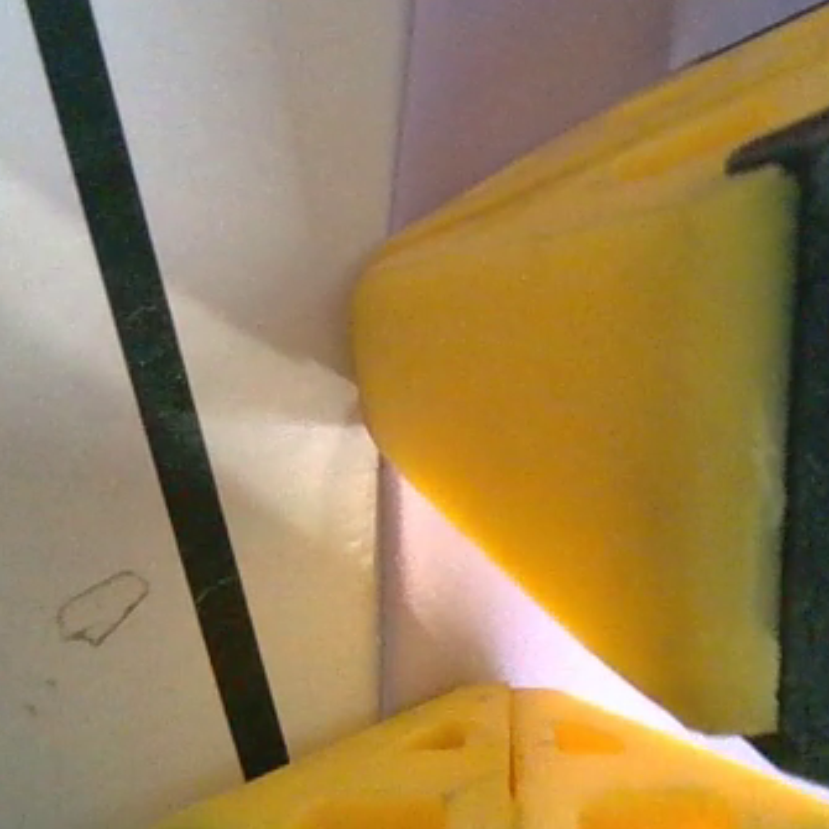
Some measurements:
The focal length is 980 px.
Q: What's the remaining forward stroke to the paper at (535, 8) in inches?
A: 0.9
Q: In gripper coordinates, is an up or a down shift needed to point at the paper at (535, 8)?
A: up
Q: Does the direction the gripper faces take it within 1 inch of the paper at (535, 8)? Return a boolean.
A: false
